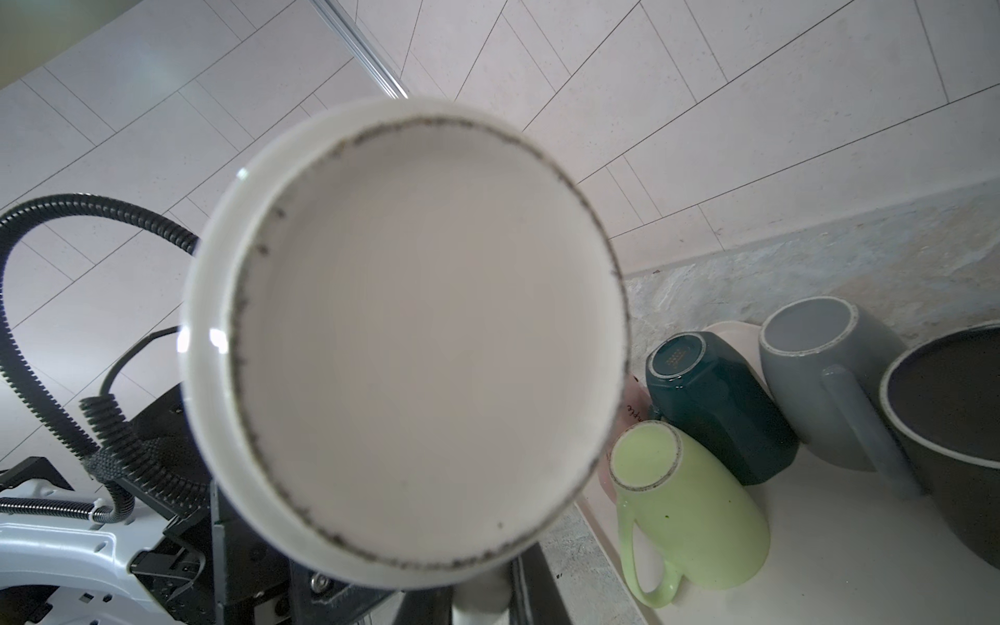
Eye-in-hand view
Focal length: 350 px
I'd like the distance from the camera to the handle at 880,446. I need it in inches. 8.0 inches
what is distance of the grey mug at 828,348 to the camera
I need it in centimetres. 21.7 centimetres
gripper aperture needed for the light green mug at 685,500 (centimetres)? 9.4 centimetres
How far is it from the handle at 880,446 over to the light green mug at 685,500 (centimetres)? 11.0 centimetres
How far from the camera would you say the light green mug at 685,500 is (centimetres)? 23.6 centimetres
